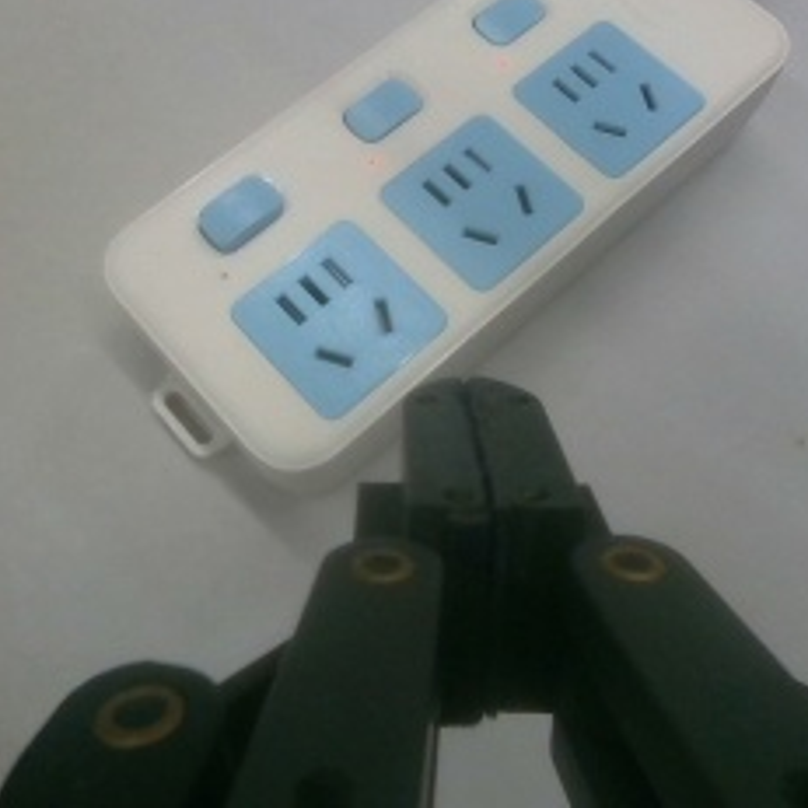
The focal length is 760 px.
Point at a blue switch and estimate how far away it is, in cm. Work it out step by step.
Location: (243, 211)
Edge pixels: (208, 237), (276, 186)
Span in pixels = sqrt((276 - 208)^2 + (237 - 186)^2) = 85 px
Physical span ≈ 1.8 cm
Depth = focal length * physical span / span in pixels = 760 * 1.8 / 85 = 16.1 cm
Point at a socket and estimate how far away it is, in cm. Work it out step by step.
Location: (477, 197)
Edge pixels: (432, 150), (533, 252)
Span in pixels = sqrt((533 - 432)^2 + (252 - 150)^2) = 144 px
Physical span ≈ 3.3 cm
Depth = focal length * physical span / span in pixels = 760 * 3.3 / 144 = 17.4 cm
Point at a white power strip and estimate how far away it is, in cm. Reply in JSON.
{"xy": [330, 274], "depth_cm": 16.2}
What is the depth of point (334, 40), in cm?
21.9
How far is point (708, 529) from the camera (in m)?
0.175
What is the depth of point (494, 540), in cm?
7.9
